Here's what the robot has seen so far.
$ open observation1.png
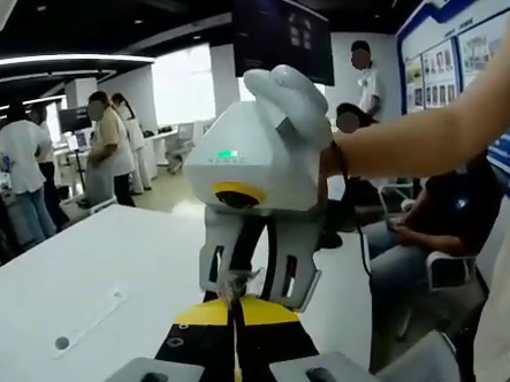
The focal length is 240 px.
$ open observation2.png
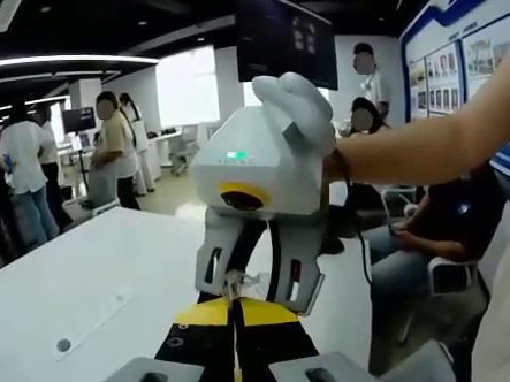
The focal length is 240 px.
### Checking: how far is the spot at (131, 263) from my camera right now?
695 millimetres.

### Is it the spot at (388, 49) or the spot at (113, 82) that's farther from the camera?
The spot at (113, 82).

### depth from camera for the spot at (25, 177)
1530 millimetres.

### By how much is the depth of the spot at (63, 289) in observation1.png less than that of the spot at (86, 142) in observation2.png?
2558 millimetres.

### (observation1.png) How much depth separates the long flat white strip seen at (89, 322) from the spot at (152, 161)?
3874 millimetres.

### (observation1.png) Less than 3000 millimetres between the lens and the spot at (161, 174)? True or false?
False.

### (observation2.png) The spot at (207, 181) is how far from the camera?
128 millimetres.

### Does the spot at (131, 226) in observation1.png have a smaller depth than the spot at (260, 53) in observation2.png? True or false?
False.

